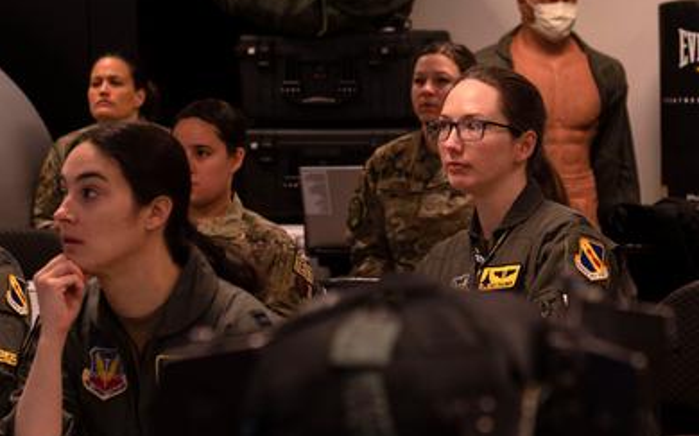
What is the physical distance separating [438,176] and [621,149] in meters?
2.08

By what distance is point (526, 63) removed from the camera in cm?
837

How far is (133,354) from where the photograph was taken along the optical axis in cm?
375

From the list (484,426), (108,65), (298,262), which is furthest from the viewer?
(108,65)

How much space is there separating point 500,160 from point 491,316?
106 inches

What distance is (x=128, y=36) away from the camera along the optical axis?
29.1 feet

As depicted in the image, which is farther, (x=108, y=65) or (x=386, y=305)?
(x=108, y=65)

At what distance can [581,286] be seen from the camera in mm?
1765

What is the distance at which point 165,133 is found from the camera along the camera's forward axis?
3916 millimetres

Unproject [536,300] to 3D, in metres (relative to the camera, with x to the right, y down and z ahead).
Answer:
(0.37, 0.16, 4.12)

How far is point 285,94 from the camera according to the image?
869cm

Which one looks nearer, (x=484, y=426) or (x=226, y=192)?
(x=484, y=426)

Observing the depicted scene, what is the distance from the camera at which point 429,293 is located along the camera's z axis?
5.42 feet

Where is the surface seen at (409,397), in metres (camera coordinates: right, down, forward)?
(0.04, 0.13, 1.56)

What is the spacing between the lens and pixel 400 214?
6532 mm

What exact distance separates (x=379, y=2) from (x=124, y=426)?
5225mm

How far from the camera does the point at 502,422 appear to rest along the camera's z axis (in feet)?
5.21

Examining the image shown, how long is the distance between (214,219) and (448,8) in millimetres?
3721

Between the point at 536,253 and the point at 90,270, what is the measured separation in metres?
0.99

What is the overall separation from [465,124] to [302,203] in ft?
12.6

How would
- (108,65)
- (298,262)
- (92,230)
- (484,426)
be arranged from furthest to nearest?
(108,65) → (298,262) → (92,230) → (484,426)

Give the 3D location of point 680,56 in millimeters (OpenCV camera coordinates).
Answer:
(1348, -660, 8616)
